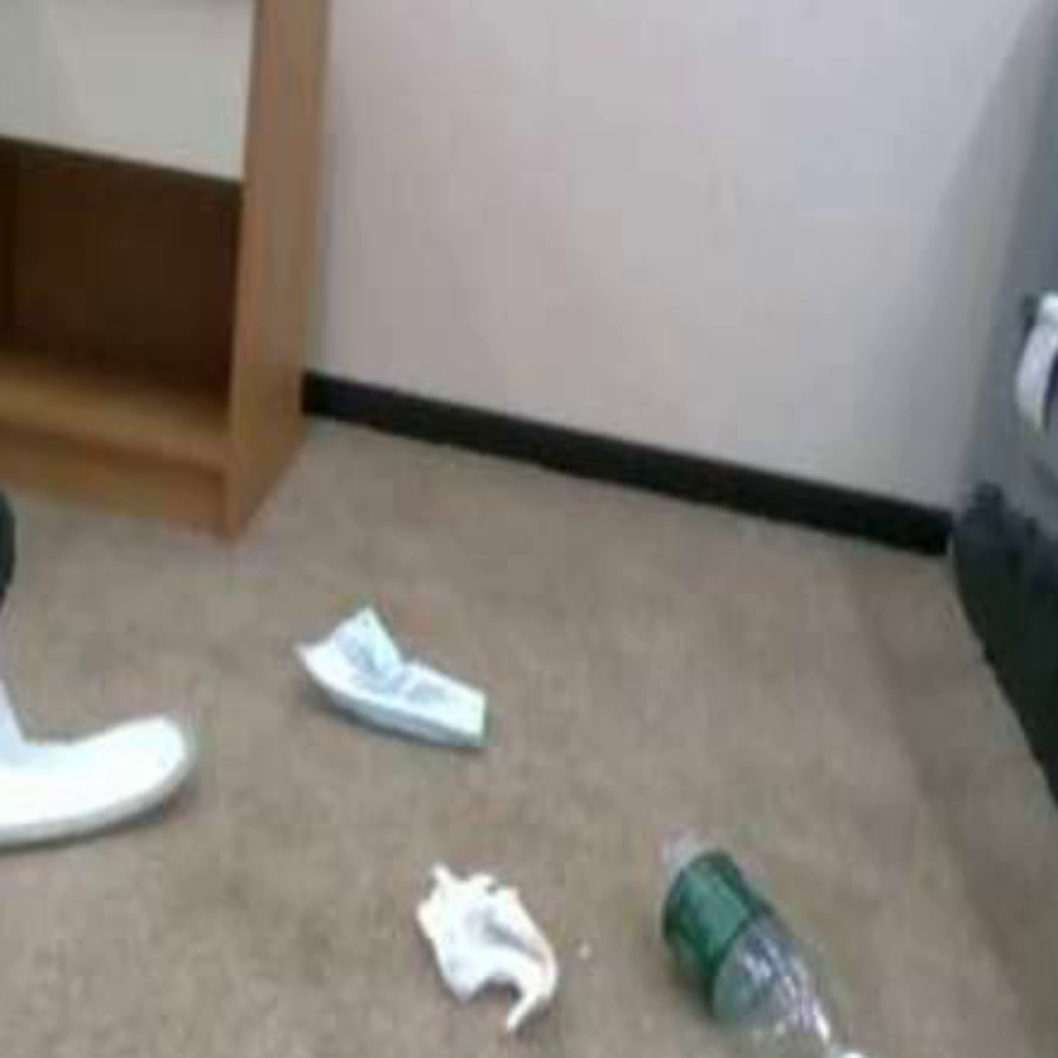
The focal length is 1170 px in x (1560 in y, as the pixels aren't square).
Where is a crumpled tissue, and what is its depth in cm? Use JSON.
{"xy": [489, 939], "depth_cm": 73.3}
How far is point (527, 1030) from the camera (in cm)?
69.3
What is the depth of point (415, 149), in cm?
147.6
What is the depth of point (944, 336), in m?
1.423
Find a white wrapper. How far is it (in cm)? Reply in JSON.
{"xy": [398, 678], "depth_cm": 95.8}
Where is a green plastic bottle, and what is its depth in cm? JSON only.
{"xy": [755, 958], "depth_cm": 69.9}
